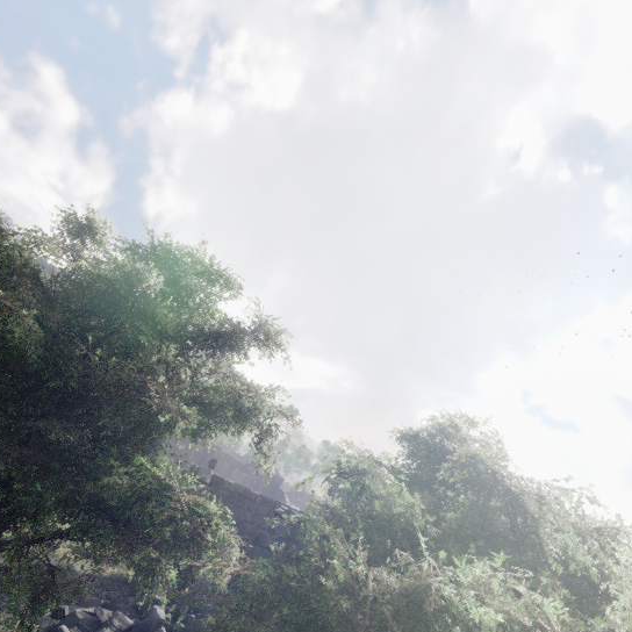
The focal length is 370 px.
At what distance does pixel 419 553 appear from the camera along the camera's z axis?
3.58 metres

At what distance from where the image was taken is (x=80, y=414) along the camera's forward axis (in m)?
5.80

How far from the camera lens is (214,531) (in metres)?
5.27

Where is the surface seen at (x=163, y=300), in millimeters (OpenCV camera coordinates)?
(-3029, -309, 7644)

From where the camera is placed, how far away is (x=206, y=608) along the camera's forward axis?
10.4 meters

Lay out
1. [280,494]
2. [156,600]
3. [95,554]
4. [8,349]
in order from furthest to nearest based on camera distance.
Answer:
[280,494], [156,600], [95,554], [8,349]

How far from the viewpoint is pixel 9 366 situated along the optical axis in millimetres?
5864

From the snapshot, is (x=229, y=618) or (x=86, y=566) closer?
(x=229, y=618)

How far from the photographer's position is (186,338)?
27.1 feet

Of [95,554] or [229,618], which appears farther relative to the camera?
[95,554]

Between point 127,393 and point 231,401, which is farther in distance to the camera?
point 231,401

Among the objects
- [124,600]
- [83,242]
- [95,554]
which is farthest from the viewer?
[124,600]

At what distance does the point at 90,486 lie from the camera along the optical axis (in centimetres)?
541

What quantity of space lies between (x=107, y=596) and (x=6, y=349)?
10454mm

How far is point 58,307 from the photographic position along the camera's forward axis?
314 inches

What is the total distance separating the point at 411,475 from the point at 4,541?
25.5 ft

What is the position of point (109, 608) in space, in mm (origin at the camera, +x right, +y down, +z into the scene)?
(-5982, 8548, 11283)

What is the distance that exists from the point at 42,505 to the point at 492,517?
5.99m

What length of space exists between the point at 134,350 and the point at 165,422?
7.35ft

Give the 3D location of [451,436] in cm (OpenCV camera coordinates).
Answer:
(271, 240, 726)

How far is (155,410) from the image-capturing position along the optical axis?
18.9 ft

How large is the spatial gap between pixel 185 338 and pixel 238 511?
11.9 meters

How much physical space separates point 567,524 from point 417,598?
8.41 ft
